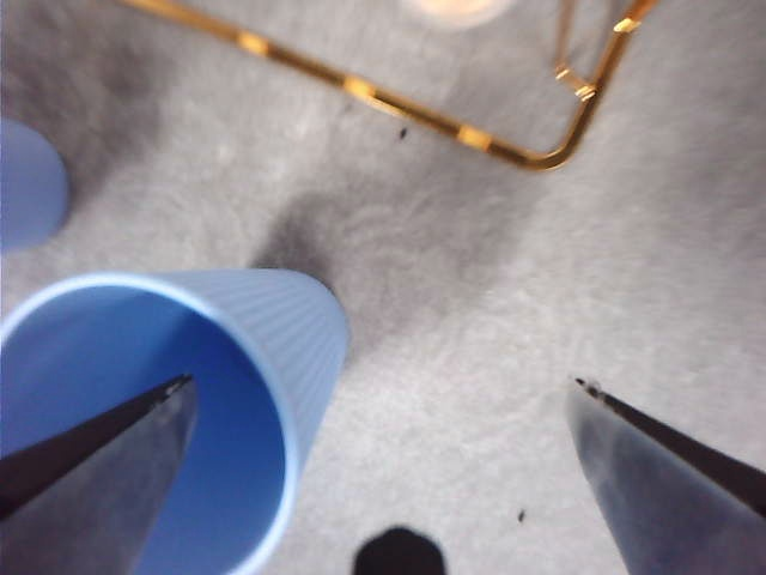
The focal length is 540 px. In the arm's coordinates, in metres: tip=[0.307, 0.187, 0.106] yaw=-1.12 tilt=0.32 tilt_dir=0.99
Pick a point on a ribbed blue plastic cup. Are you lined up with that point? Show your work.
Ribbed blue plastic cup: pixel (32, 174)
Spot straight below the gripper: (427, 326)
Gap right in the picture: about -0.152 m
Gap up in the picture: about 0.059 m
Picture right, in the arm's axes = (cos(yaw), sin(yaw)) = (cos(-1.12), sin(-1.12)) = (0.436, -0.900)
Picture up, in the arm's axes = (-sin(yaw), cos(yaw)) = (0.900, 0.436)
Move = gap right * picture right + gap up * picture up = -0.152 * (0.436, -0.900) + 0.059 * (0.900, 0.436) = (-0.013, 0.163) m
Goal = tip + move = (0.307, 0.187) + (-0.013, 0.163) = (0.294, 0.350) m
Distance to move = sqrt((-0.013)^2 + 0.163^2) = 0.164 m
Lined up (within 0.02 m)? 0.164 >= 0.02, so no
